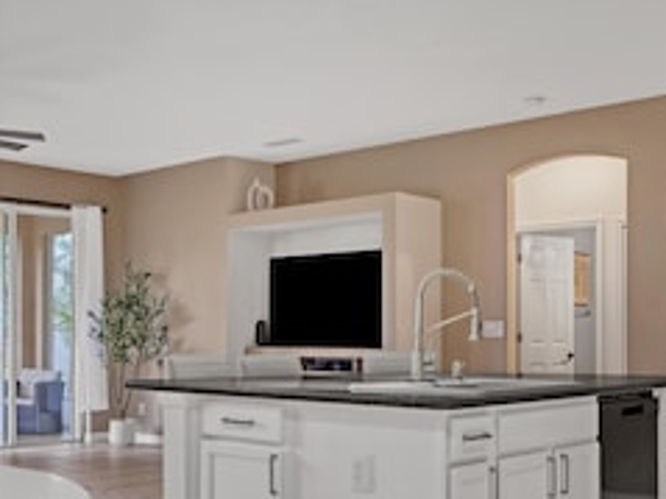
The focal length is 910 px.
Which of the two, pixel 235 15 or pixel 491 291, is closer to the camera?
pixel 235 15

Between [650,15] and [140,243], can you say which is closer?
[650,15]

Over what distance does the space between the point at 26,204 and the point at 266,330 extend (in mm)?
2577

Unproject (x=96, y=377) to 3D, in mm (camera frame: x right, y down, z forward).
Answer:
(-2291, 1240, 8529)

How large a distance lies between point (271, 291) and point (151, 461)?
2.15 meters

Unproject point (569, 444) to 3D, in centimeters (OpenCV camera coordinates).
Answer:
(83, 72, 357)

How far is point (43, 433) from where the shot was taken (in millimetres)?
8442

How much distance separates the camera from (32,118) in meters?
6.73

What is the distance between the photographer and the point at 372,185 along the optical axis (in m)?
8.36

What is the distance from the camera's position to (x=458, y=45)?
5.56 metres

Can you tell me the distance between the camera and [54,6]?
14.8ft

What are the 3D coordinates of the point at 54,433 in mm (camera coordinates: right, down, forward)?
(-2713, 1799, 8488)

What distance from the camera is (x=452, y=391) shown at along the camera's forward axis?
329 centimetres

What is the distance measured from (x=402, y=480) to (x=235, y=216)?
5798 millimetres

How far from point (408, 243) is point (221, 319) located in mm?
1978

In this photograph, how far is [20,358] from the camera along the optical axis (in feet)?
26.9

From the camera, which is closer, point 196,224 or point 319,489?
point 319,489

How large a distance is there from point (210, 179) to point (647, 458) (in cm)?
531

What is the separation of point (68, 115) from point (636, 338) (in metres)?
4.38

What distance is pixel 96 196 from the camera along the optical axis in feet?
29.8

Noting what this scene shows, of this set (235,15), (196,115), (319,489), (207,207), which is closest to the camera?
(319,489)

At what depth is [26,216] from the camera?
840 centimetres

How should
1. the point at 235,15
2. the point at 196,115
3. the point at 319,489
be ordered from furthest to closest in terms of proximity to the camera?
the point at 196,115
the point at 235,15
the point at 319,489
